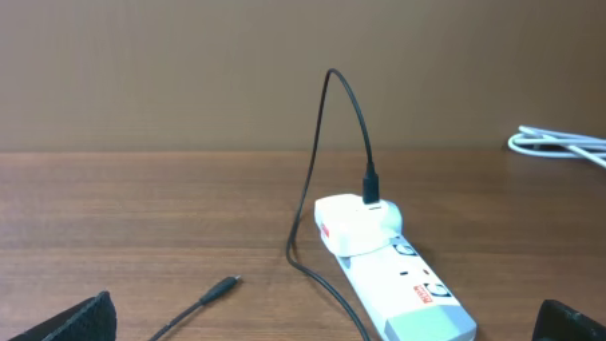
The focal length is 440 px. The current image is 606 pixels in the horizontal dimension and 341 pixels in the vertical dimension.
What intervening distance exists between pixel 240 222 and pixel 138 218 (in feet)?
0.36

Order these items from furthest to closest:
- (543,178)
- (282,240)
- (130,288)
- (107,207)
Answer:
(543,178) → (107,207) → (282,240) → (130,288)

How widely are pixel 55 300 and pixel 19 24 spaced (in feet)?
1.28

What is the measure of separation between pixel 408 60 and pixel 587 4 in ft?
0.81

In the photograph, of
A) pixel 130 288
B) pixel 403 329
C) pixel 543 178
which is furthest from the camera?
pixel 543 178

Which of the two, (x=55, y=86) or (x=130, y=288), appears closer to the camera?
(x=130, y=288)

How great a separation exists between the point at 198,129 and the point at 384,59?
0.28m

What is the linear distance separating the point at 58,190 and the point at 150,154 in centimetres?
13.2

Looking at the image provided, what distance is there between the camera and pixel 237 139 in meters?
0.64

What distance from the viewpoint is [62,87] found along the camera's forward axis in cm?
60.5

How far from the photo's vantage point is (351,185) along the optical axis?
542mm

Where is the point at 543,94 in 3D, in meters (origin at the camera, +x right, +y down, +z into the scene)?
(0.349, -0.110, 0.605)

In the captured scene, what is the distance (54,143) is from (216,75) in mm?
263

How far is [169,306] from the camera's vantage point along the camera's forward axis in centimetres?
36.0

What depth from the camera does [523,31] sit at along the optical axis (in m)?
0.57

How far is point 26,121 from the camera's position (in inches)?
24.73

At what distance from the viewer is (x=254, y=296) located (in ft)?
1.21

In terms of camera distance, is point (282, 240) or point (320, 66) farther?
point (320, 66)

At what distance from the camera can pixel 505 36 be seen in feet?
1.87

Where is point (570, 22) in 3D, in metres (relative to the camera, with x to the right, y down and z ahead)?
(0.361, -0.200, 0.559)

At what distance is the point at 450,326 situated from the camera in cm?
30.0

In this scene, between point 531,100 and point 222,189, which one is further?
point 531,100

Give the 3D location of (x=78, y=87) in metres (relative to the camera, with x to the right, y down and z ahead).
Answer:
(-0.307, -0.114, 0.605)
